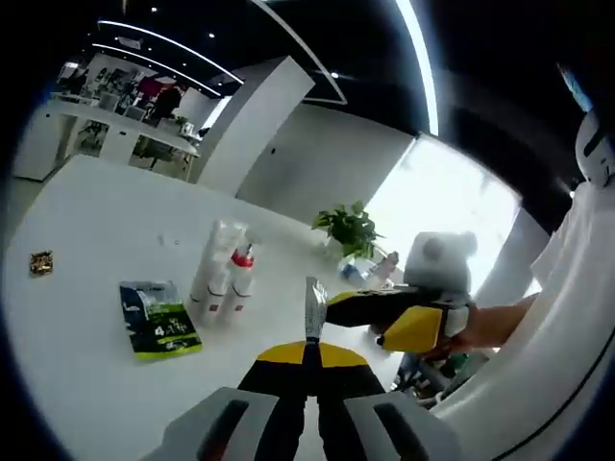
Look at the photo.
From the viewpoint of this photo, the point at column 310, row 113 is 2972 mm away.
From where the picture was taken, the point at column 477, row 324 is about 175 mm away.
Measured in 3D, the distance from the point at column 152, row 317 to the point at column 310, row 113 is 3730 mm.
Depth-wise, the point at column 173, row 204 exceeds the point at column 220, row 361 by 319 mm.
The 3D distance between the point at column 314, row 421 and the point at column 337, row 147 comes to 3074 mm.
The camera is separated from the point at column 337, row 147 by 2704 mm.
